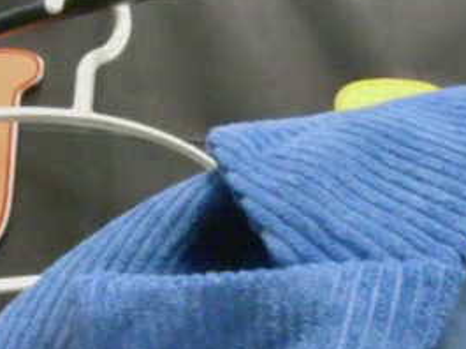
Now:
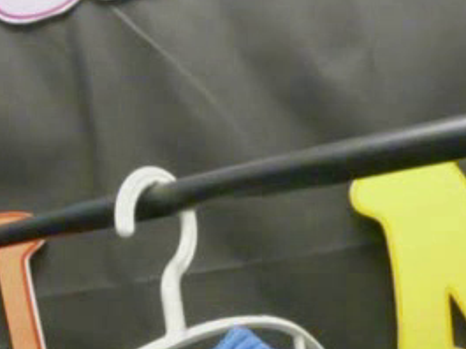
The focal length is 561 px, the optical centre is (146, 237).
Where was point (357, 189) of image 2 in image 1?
[338, 93]
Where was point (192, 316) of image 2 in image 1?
[149, 174]
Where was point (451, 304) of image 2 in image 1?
hidden
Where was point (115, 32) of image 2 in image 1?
out of view
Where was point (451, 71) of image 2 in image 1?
[465, 13]
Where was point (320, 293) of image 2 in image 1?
hidden
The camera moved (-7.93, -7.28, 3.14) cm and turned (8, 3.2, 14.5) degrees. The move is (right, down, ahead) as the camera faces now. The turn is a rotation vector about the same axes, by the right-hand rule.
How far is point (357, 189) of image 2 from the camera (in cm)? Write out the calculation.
Same point in image 1: (338, 93)
Lens distortion: too large to triangulate
Estimated depth ≈ 50.2 cm
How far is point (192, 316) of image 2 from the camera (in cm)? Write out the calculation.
Same point in image 1: (149, 174)
Lens distortion: too large to triangulate
Estimated depth ≈ 52.3 cm
